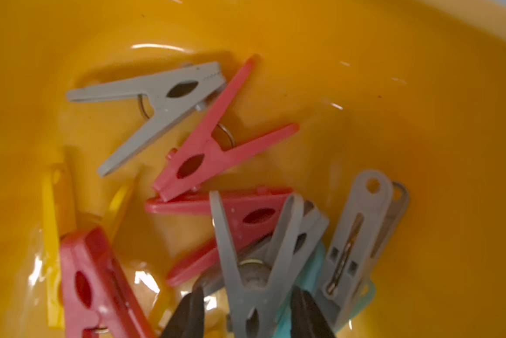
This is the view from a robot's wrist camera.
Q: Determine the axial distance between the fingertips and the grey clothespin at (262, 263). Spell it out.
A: One centimetre.
